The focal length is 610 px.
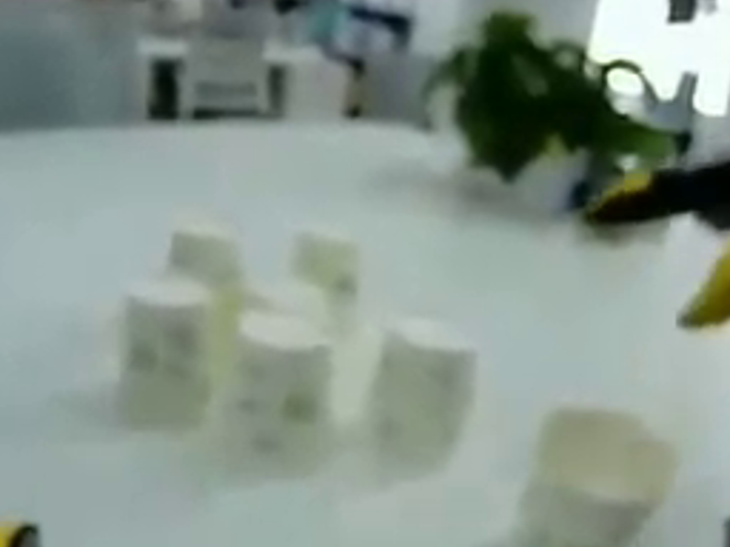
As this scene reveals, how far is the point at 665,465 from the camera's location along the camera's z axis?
254mm

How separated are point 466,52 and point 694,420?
64.7 cm

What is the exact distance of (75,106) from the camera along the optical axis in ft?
3.417

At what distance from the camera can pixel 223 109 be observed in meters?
2.950

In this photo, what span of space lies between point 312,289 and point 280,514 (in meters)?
0.185

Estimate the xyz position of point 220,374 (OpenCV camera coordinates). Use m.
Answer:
(-0.092, 0.065, 0.379)

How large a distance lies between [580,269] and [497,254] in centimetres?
11.2

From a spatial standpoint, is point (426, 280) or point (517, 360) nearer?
point (517, 360)

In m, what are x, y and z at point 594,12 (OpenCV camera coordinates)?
(2.320, -2.639, 5.455)

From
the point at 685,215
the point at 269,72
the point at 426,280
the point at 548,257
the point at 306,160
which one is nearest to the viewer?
the point at 685,215

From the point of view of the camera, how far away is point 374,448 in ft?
1.205

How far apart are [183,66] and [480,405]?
278.9cm

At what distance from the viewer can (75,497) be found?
0.282 m

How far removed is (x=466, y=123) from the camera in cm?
92.8

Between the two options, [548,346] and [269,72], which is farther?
[269,72]

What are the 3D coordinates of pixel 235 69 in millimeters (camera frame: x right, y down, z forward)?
(-660, -1035, 2930)

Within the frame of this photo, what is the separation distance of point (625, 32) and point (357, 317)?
594.1 centimetres

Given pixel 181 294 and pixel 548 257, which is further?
pixel 548 257

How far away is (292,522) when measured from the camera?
0.300 m

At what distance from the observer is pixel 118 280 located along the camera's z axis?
1.693ft

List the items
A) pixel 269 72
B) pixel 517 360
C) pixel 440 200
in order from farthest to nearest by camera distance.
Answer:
pixel 269 72, pixel 440 200, pixel 517 360

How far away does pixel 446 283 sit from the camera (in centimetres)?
62.7

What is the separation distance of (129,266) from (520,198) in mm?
632
